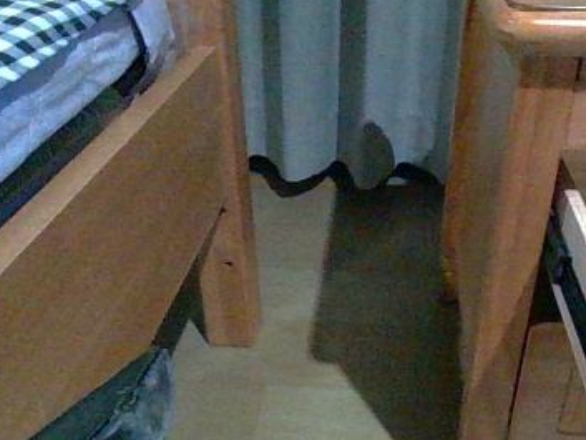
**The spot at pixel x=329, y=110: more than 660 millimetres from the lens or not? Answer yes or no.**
yes

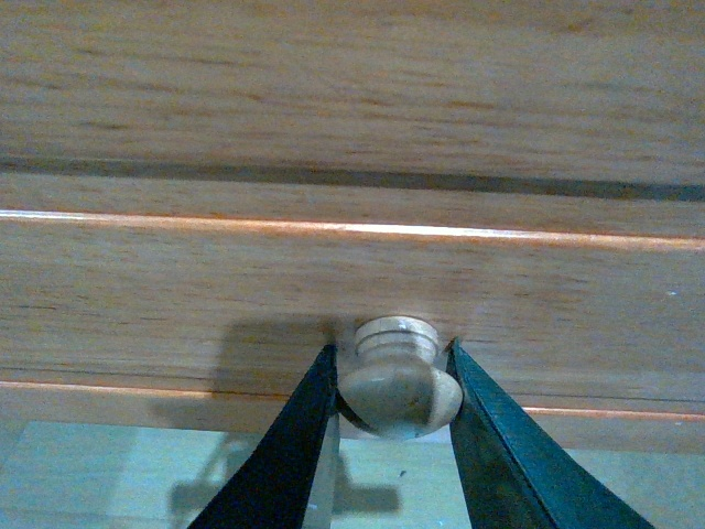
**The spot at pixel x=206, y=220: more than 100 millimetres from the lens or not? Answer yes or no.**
no

